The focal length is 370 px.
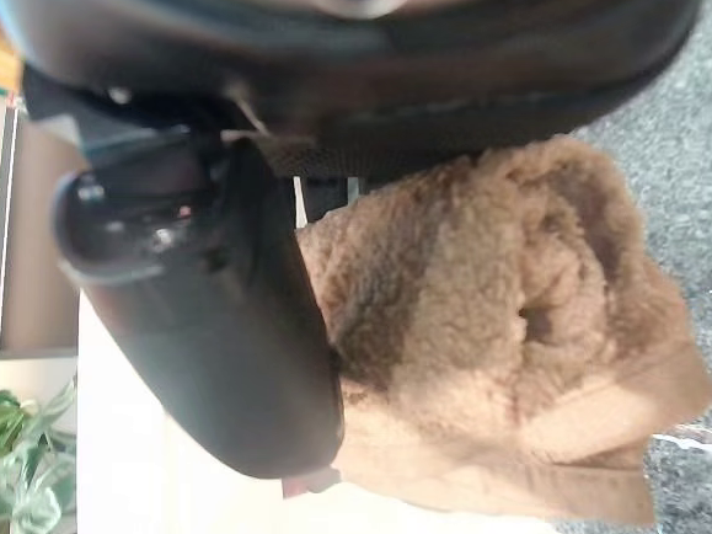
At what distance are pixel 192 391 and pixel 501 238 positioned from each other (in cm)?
6.0

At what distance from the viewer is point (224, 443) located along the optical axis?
0.226ft

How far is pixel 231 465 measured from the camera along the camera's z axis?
0.242ft

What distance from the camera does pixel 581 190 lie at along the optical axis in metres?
0.072

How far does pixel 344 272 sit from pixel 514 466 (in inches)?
2.26

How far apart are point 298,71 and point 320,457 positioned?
7.4 centimetres

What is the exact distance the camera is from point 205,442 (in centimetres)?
6.8

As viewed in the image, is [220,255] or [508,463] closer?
[220,255]

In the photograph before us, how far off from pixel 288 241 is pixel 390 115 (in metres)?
0.025

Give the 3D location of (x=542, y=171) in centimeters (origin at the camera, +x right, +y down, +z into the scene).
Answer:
(3.4, -1.7, 6.9)

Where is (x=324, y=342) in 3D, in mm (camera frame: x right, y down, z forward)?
(-7, 16, 75)

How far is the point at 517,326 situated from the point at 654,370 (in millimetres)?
31

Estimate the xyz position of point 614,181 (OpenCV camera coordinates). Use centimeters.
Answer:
(5.1, -1.7, 7.4)

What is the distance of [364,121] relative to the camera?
0.055 meters

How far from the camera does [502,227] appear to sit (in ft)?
0.224

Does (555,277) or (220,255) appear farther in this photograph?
(555,277)

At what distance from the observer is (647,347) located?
74 mm

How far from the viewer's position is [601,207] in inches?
2.88

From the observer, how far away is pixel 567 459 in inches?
3.10

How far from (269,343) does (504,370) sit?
0.045 m
